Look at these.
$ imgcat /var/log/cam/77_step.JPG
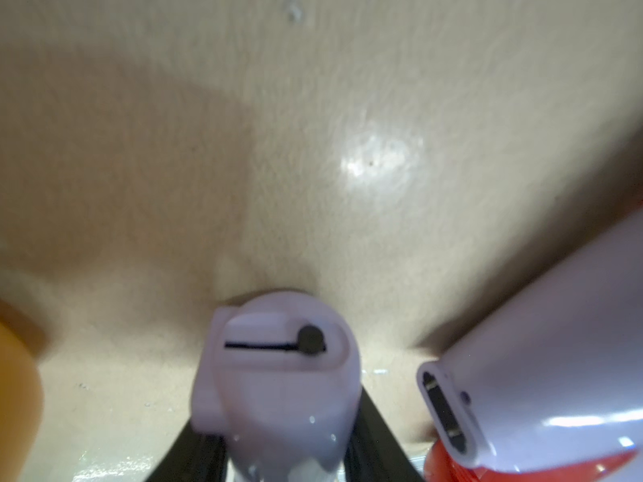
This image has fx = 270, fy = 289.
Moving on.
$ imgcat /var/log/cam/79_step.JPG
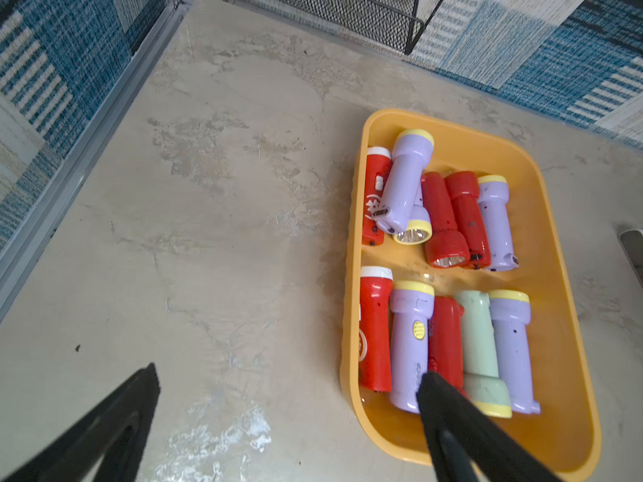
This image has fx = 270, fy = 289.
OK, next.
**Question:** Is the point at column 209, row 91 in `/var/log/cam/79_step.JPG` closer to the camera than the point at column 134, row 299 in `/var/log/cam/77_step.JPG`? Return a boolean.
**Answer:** false

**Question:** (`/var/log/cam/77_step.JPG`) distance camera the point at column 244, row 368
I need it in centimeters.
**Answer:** 6.4

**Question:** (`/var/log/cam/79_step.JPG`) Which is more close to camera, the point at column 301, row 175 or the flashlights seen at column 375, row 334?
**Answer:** flashlights seen at column 375, row 334

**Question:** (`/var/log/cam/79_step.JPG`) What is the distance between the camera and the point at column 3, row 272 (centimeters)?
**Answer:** 24.7

